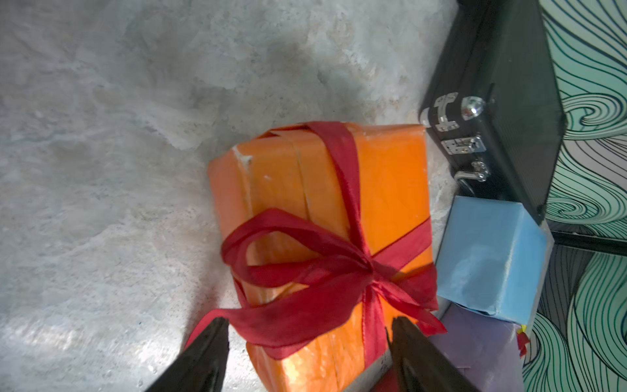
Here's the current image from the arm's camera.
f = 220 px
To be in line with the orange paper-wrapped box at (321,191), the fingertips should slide 0.006 metres right.
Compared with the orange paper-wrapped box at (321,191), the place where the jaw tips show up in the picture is lower.
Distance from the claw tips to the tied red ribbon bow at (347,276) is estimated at 0.029 metres.
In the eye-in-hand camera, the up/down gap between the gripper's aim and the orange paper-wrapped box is 0.044 metres up.
